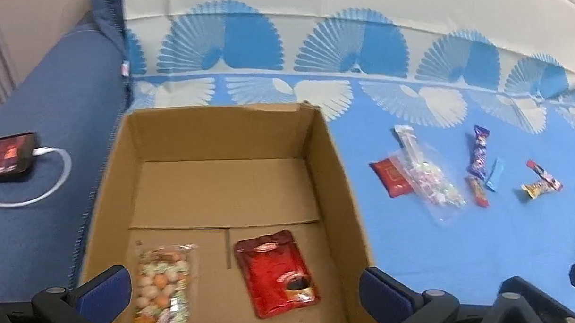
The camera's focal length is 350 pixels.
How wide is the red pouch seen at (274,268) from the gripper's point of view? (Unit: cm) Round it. 7 cm or so.
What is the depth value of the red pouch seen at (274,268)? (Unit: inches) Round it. Close to 16 in.
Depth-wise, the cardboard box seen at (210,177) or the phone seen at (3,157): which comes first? It's the phone.
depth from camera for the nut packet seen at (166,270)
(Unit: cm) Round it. Close to 39 cm.
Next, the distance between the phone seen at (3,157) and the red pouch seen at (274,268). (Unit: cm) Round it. approx 36 cm
